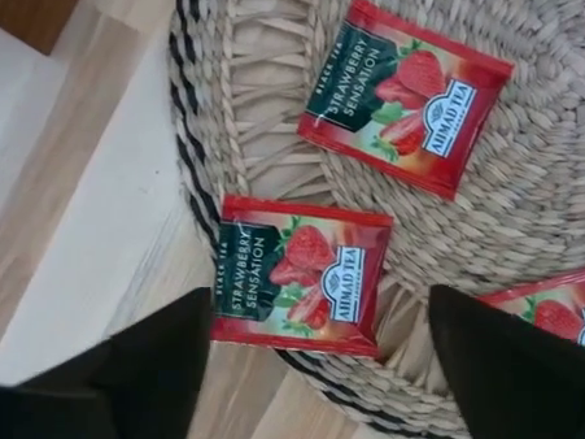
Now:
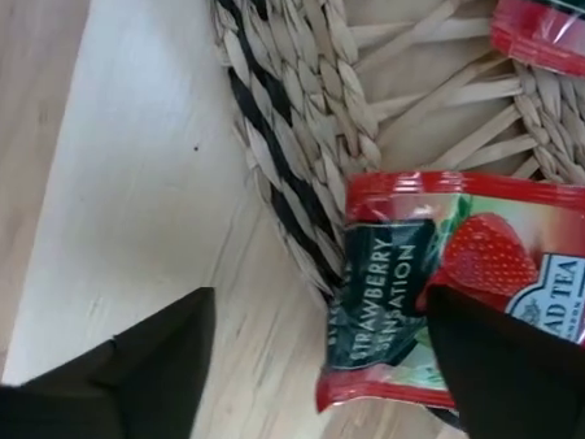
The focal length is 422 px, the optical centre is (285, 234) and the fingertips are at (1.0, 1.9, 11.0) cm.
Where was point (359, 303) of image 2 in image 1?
[234, 270]
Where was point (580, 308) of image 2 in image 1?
[360, 276]
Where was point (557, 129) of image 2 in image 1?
[342, 182]
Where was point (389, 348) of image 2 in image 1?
[256, 307]
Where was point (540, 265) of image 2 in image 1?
[336, 252]
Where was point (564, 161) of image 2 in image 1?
[347, 199]
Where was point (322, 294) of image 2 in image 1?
[212, 258]
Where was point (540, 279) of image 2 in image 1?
[337, 260]
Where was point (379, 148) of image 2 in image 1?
[246, 181]
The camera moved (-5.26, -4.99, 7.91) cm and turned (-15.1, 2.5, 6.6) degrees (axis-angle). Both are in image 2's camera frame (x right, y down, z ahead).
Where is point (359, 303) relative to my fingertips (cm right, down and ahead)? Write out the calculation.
Match in image 1: (234, 270)
Lens distortion: small
With the camera's turn undone = (234, 270) rotated by (15.1, -2.5, -6.6) degrees = (213, 165)
Disparity in x = 213 - 359 = -146 px
Pixels from centre = 213 - 285 = -72 px
Depth = (focal length × move right - pixels from centre × move ahead) / disparity = (422 × (-5.26) - (-72) × 7.91) / (-146) = (-2219.72 - (-569.52)) / (-146) = -1650.2 / (-146) = 11.3 cm
Right of the camera = (x - centre x) × depth / focal length = (359 - 285) × 11.3 / 422 = 2.0 cm
Down from the camera = (y - centre y) × depth / focal length = (303 - 234) × 11.3 / 422 = 1.8 cm
Offset = (right, down, depth) - fingertips = (2.0, 1.8, 11.3) - (1.0, 1.9, 11.0) = (1.0, -0.1, 0.3) cm
If I closed now, would that point be between the fingertips? yes
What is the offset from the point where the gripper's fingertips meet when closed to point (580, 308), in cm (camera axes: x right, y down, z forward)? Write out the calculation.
Match in image 1: (360, 276)
Lens distortion: small
With the camera's turn undone = (360, 276) rotated by (15.1, -2.5, -6.6) degrees = (340, 156)
Disparity in x = 340 - 580 = -240 px
Pixels from centre = 340 - 285 = 55 px
Depth = (focal length × move right - pixels from centre × move ahead) / disparity = (422 × (-5.26) - 55 × 7.91) / (-240) = (-2219.72 - 435.05) / (-240) = -2654.77 / (-240) = 11.1 cm
Right of the camera ≈ 7.9 cm
Down from the camera ≈ 2.0 cm
Offset = (right, down, depth) - fingertips = (7.9, 2.0, 11.1) - (1.0, 1.9, 11.0) = (6.9, 0.1, 0.1) cm
If I closed now, would that point be between the fingertips? no
